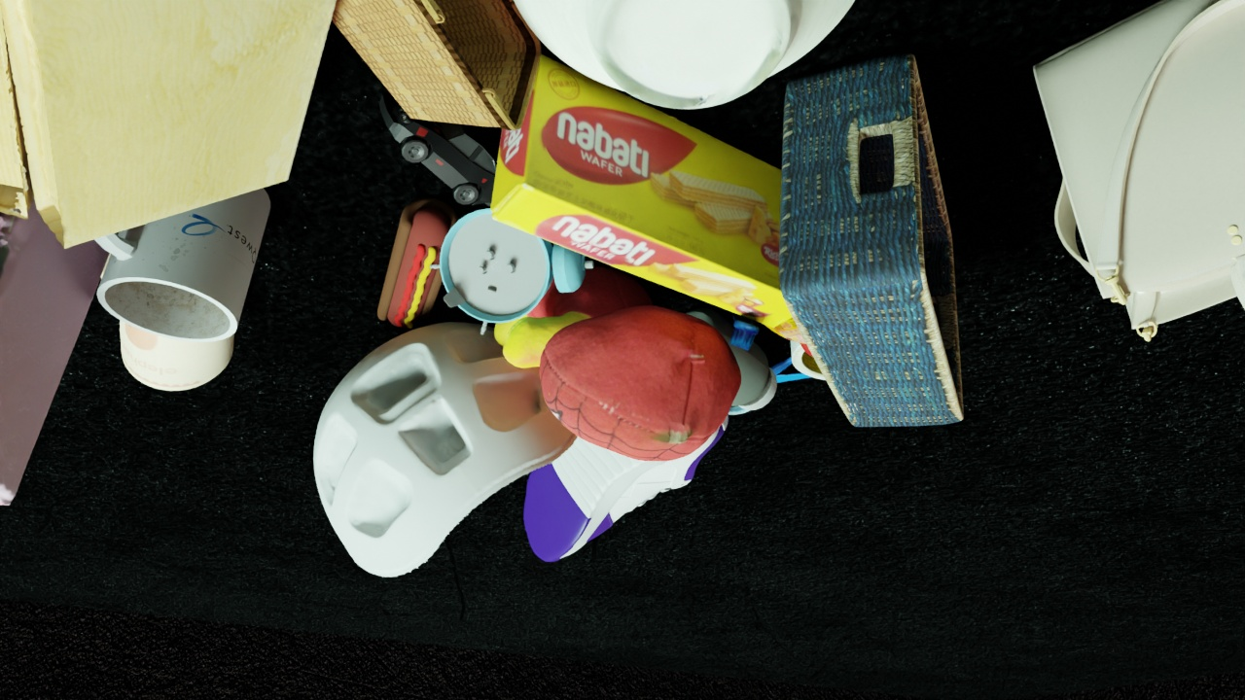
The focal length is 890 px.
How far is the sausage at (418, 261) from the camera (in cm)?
65.9
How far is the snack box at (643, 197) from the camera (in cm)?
52.4
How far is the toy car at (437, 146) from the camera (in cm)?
52.9
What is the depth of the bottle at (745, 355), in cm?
74.5
